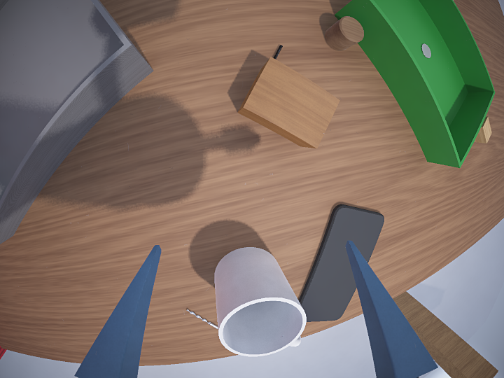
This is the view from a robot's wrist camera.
(1) How far past the fingertips, in the pointing direction, is the bolt at 278,52?
Solution: 15.4 cm.
(2) The bin at 442,70: how far in front of the fingers, along the direction the hand points?
Solution: 20.6 cm.
(3) How much do the fingers need to go left or right to get in line with the cylinder at 344,33?
Solution: 8.5 cm to the right.
(4) Would the gripper still be short of the coin at 425,51 after advancing 50 cm in the direction it points?
Solution: Nope.
(5) Compute the distance along the gripper's forward axis from the finger tips to the mug at 260,320.
Solution: 1.1 cm.
(6) Does the drill bit at 203,319 lie on the left-hand or right-hand side of the gripper?
Solution: Left.
(7) how far sideways is the phone at 334,263 from the tool tip
Solution: 9.3 cm to the right.
(8) Camera view: the block at 289,104 left or right of the gripper?
Solution: Right.
